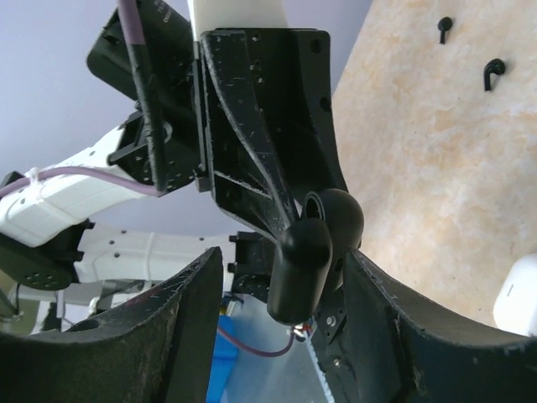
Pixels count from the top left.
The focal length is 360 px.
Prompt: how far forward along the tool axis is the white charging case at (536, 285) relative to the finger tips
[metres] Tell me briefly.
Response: I'd say 0.039 metres.

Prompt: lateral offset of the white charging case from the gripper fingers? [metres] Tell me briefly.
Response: Close to 0.177 metres to the right.

